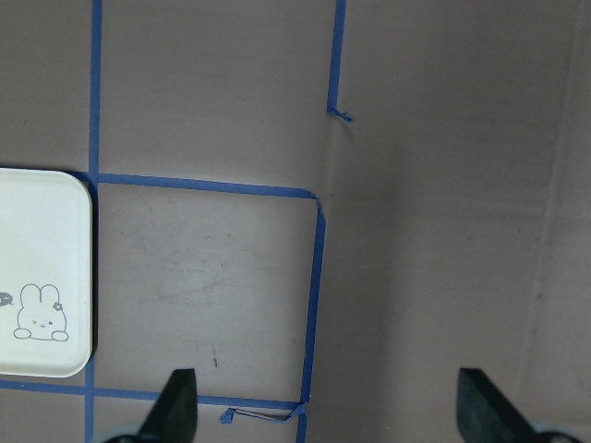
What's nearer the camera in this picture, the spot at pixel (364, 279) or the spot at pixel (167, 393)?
spot at pixel (167, 393)
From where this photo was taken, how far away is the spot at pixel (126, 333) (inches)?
18.5
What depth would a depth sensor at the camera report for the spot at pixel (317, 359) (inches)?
18.8
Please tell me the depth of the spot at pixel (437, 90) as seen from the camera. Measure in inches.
17.2
